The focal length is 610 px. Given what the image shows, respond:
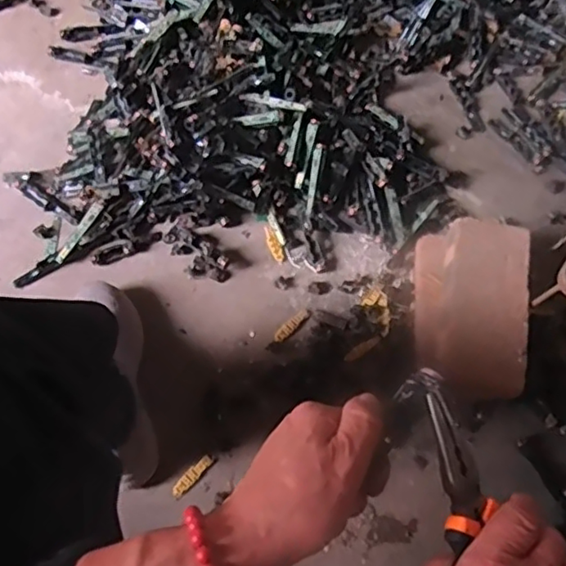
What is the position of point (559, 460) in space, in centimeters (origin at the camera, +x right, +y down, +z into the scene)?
(35.1, 22.5, 77.4)

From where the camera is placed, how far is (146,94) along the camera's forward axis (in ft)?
2.836

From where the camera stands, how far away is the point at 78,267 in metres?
0.819

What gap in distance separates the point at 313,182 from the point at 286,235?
0.083 meters

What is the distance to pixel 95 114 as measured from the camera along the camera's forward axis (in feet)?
2.898

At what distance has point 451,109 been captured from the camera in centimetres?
93.2

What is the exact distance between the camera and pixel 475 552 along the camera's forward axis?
31.7 cm

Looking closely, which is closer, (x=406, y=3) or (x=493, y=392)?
(x=493, y=392)

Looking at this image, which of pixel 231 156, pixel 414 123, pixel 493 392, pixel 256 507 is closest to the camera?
pixel 256 507

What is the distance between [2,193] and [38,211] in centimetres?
5.8

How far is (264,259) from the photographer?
2.790ft

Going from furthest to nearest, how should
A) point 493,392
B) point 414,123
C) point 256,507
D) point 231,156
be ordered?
point 414,123 > point 231,156 > point 493,392 > point 256,507

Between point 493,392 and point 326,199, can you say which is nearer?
point 493,392

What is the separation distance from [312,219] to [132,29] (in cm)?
40.7

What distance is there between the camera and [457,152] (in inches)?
35.99

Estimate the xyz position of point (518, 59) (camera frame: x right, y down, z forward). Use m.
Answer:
(0.371, -0.352, 0.956)

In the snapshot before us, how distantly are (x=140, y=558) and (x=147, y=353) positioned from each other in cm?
53.8

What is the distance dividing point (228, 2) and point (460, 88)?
376 mm

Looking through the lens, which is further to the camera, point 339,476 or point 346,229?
point 346,229

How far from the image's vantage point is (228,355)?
2.606ft

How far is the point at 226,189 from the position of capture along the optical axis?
2.788ft

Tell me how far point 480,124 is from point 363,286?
0.324 metres

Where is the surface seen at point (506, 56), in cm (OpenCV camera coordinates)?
(35.2, -35.6, 95.7)
